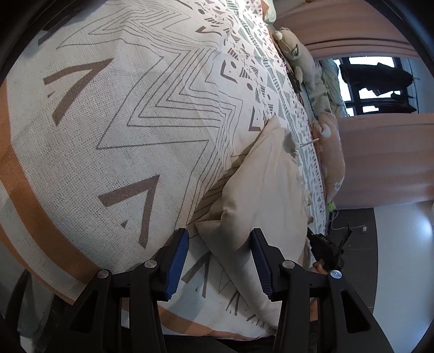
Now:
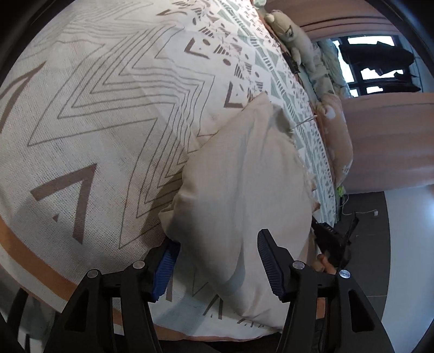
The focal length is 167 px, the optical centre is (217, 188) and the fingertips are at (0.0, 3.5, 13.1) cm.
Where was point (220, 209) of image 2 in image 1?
[247, 222]
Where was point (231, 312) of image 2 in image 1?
[244, 309]
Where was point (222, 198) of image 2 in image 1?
[250, 213]
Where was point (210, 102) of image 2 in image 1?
[240, 126]
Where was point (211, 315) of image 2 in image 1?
[230, 311]
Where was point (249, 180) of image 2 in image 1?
[265, 198]
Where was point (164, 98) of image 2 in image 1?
[213, 122]
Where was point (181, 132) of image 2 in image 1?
[222, 153]
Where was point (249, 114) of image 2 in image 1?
[268, 140]
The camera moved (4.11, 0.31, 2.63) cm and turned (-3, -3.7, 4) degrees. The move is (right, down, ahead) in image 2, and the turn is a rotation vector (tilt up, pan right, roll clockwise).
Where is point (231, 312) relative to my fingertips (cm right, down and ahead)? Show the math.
Same point in image 1: (244, 309)
Lens distortion: too large to triangulate
Depth: about 15.6 cm
Right of the camera: about 1.6 cm
Down from the camera: about 14.4 cm
From the fingertips = (right, down, depth) - fingertips = (1.6, 14.4, 15.6) - (0.0, 3.5, 13.1) = (1.6, 10.9, 2.5) cm
Between the fingers? no
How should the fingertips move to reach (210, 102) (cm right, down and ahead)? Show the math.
Same point in image 1: (240, 126)
Lens distortion: small
With the camera's turn undone = (240, 126) rotated by (3, 3.7, -4) degrees = (247, 113)
Parallax in x = 247 - 210 = 37 px
Pixels from centre = 247 - 217 = 30 px
Depth = (focal length * move right - pixels from centre * move ahead) / parallax = (167 * 4.11 - 30 * 2.63) / 37 = (686.37 - 78.9) / 37 = 607.47 / 37 = 16.4 cm
Right of the camera: about -0.8 cm
Down from the camera: about -9.4 cm
From the fingertips = (right, down, depth) - fingertips = (-0.8, -9.4, 16.4) - (0.0, 3.5, 13.1) = (-0.8, -12.9, 3.3) cm
Between the fingers? no
